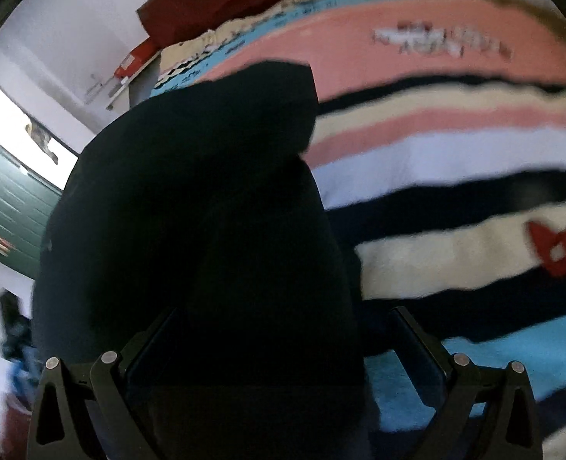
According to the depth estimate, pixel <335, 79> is 28 cm from the camera.
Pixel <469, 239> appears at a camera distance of 12 cm.
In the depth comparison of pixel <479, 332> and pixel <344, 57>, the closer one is pixel <479, 332>.
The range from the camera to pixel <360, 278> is 15 cm.
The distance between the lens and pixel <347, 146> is 21 cm.
